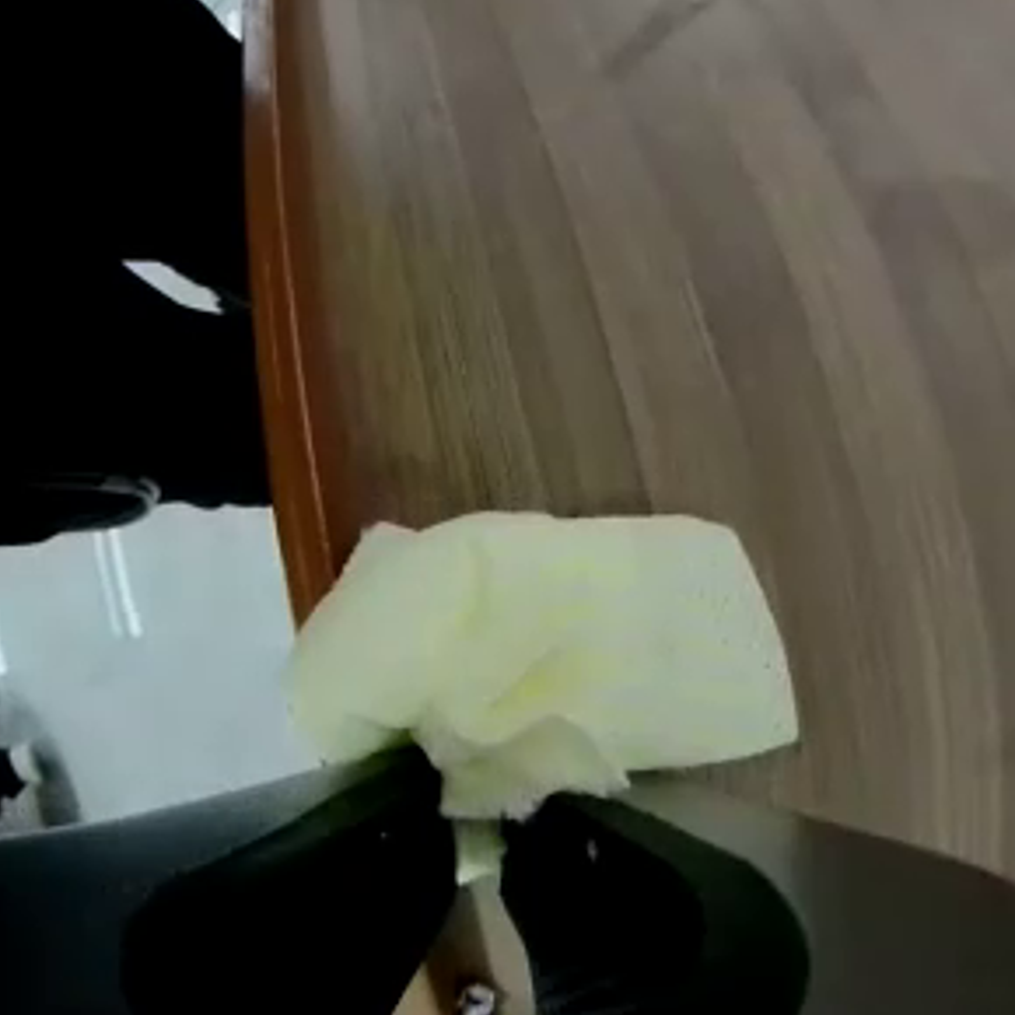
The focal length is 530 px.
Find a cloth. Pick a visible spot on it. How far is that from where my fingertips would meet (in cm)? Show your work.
Where the fingertips would meet: at (447, 745), depth ≈ 10.7 cm
Cloth: at (544, 652), depth ≈ 9.8 cm
Ahead = object depth − fingertip depth = 9.8 − 10.7 = -0.9 cm
Right of the fingertips ≈ 1.9 cm
Down from the fingertips ≈ -2.3 cm
Total distance = √(ahead² + right² + down²) = √((-0.9)² + 1.9² + (-2.3)²) = 3.1 cm
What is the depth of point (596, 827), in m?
0.074
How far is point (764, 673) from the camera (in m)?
0.100
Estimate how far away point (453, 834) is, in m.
0.097
